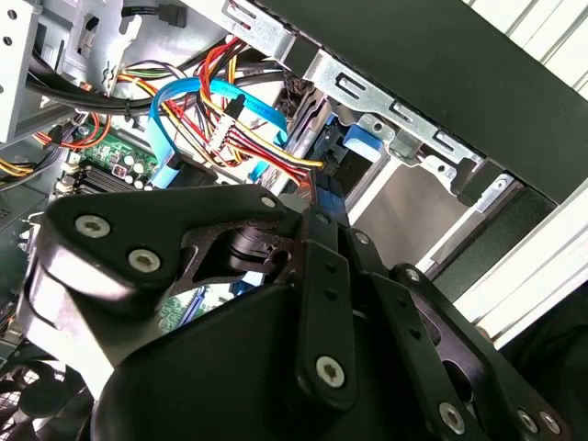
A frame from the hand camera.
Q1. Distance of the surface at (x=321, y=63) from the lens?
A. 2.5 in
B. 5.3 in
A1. B. 5.3 in

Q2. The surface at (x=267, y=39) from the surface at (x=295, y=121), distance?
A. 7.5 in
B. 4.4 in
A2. B. 4.4 in

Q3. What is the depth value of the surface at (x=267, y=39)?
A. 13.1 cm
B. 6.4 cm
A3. A. 13.1 cm

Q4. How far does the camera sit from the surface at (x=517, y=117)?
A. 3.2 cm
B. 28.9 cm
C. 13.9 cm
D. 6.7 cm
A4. C. 13.9 cm

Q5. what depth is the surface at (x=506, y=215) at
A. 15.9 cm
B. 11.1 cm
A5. A. 15.9 cm

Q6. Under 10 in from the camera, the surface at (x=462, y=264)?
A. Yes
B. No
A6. A. Yes

